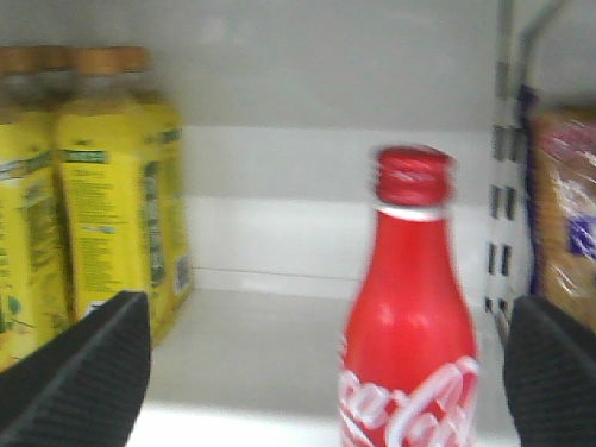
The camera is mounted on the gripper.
Q1. Estimate the left/right move needed to align the gripper with the coke at x=407, y=389.
A1. 26 millimeters to the right

Q2. Left or right of the gripper: the yellow label at x=5, y=205?
A2. left

Q3. Along the line the hand is pointing, how far ahead of the fingertips does the yellow label at x=5, y=205 lie?
A3. ~228 millimeters

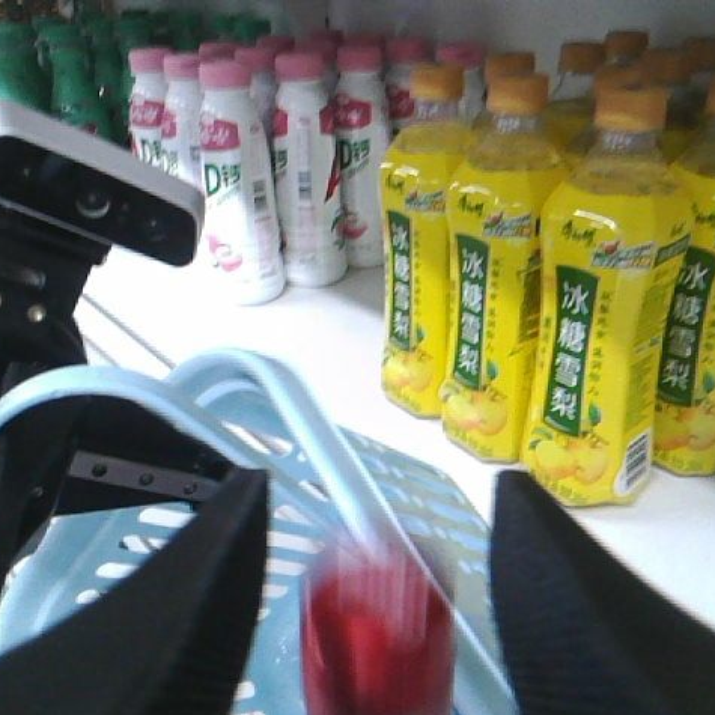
Q4. Estimate the left/right move needed to align the gripper with the yellow label at x=494, y=203.
A4. 54 millimeters to the right

Q5. Left or right of the gripper: the pale blue slotted plastic basket at x=237, y=399?
A5. left

Q6. Along the line the hand is pointing, how far ahead of the fingertips does the yellow label at x=494, y=203 lie?
A6. ~260 millimeters

